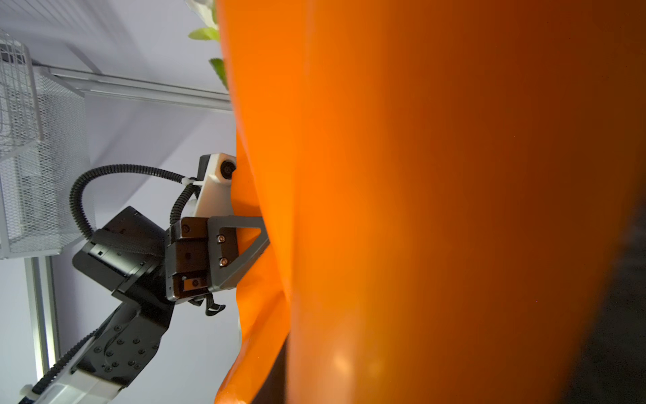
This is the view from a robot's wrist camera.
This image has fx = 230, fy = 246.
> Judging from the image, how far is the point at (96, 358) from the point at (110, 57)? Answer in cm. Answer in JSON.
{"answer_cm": 42.4}
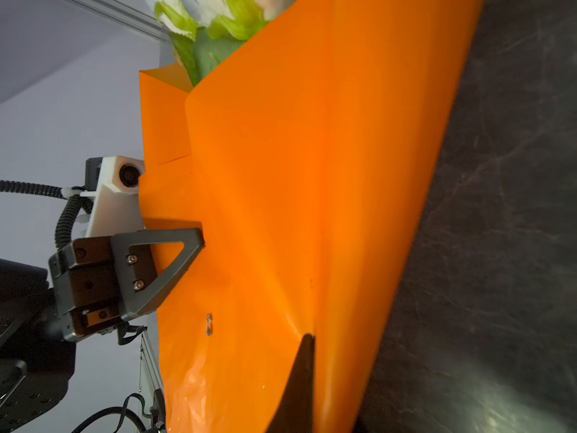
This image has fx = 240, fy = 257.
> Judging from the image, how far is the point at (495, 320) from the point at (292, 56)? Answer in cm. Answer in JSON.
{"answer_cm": 13.2}
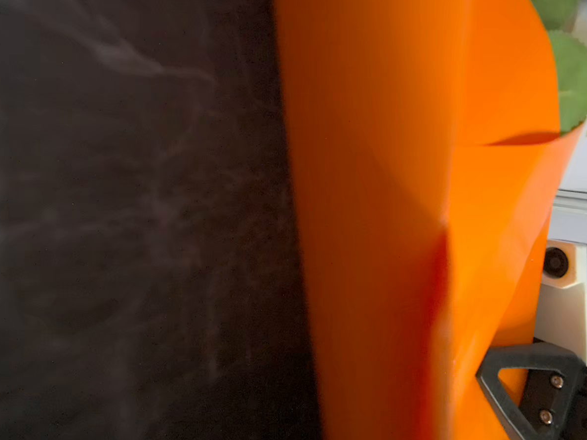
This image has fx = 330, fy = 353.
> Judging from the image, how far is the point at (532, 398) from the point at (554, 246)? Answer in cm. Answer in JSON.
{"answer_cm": 10.0}
